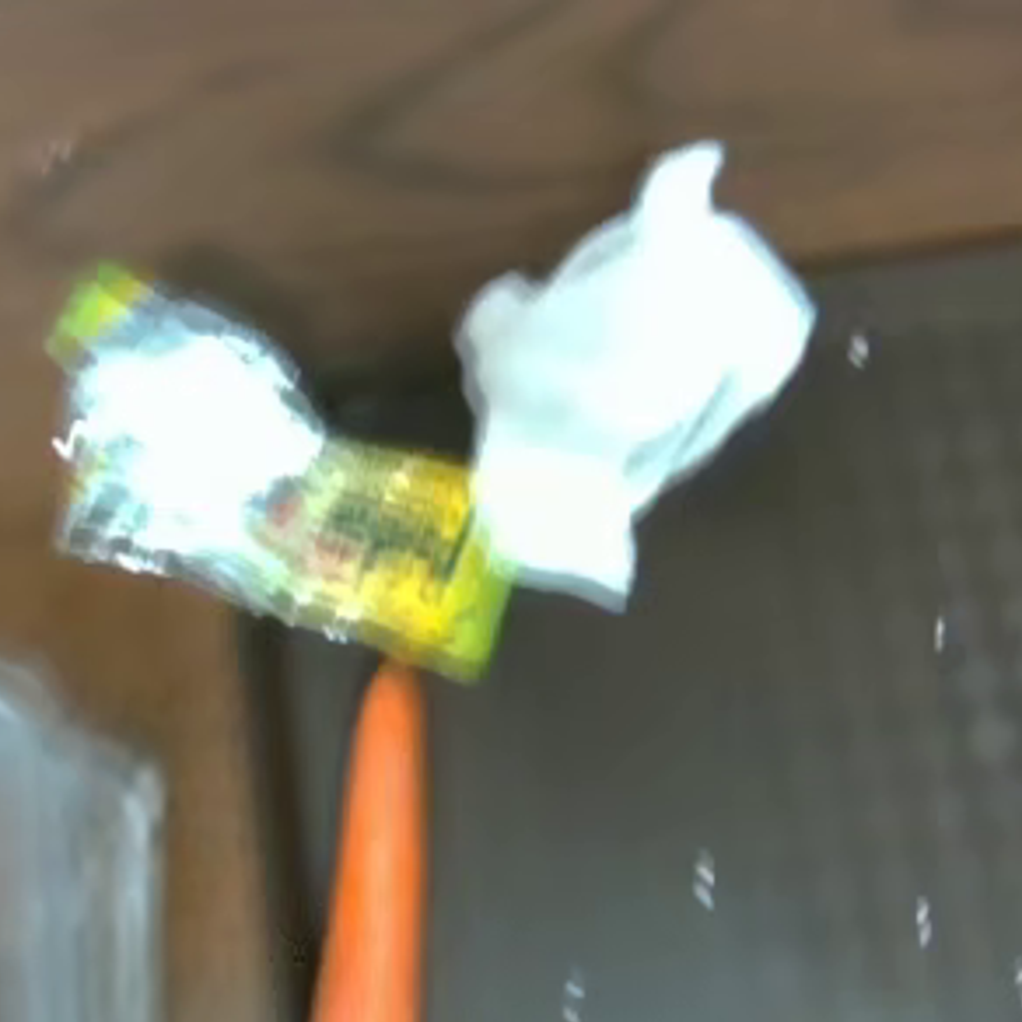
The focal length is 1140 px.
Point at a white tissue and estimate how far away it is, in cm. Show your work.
Position in the image: (624, 355)
Endpoints: (487, 534), (722, 215)
Apparent size = √((722 - 487)² + (534 - 215)²) = 396 px
Real size ≈ 11.2 cm
Distance from the camera = focal length · real size / apparent size = 1140 · 11.2 / 396 = 32.2 cm
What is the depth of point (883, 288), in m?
0.35
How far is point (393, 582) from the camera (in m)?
0.33
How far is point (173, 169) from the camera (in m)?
0.37
